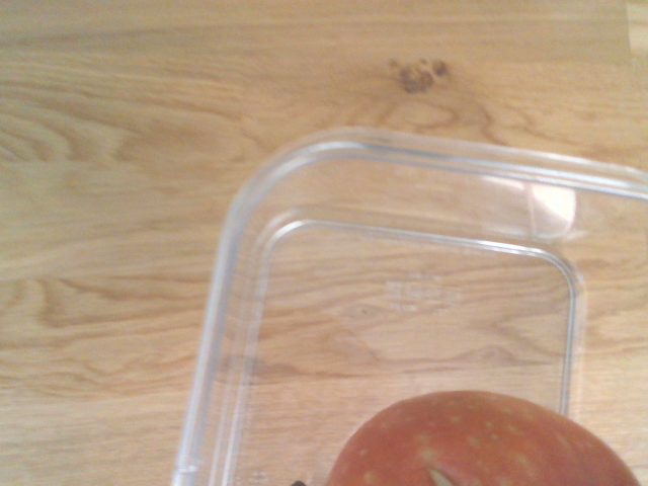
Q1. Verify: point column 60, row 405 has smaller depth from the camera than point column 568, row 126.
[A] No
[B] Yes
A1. B

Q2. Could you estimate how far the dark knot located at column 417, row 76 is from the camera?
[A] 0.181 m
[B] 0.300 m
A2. B

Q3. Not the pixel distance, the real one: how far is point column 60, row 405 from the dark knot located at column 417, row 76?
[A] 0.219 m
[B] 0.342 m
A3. A

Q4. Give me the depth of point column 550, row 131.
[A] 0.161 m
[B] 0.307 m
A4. B

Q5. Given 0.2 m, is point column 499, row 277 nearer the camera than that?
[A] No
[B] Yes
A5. A

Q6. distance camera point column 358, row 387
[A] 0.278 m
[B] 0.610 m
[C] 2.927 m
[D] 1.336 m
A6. A

